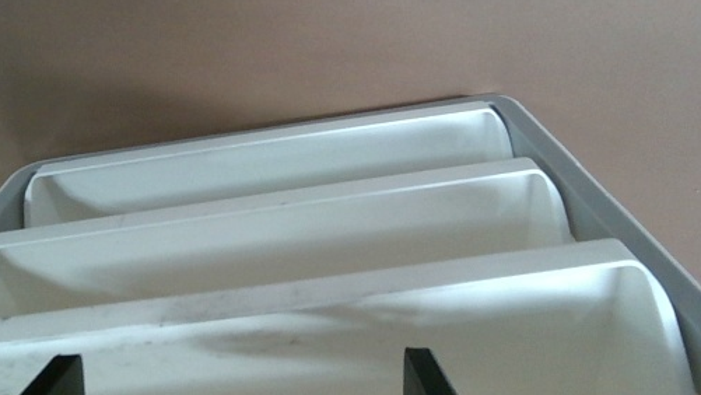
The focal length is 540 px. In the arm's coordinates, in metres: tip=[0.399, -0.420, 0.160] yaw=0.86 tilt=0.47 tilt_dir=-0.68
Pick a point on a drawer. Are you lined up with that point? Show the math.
Drawer: pixel (277, 327)
Where the gripper would land: (248, 337)
Error right in the picture: about 0.010 m
Error up in the picture: about 0.004 m
Picture right, in the arm's axes = (cos(yaw), sin(yaw)) = (cos(0.86), sin(0.86)) = (0.652, 0.758)
Picture up, in the arm's axes = (-sin(yaw), cos(yaw)) = (-0.758, 0.652)
Move = error right * picture right + error up * picture up = 0.010 * (0.652, 0.758) + 0.004 * (-0.758, 0.652) = (0.003, 0.010) m
Goal = tip + move = (0.399, -0.420) + (0.003, 0.010) = (0.402, -0.410) m
Length of the move = sqrt(0.003^2 + 0.010^2) = 0.010 m
Lined up (within 0.02 m)? 0.010 < 0.02, so yes
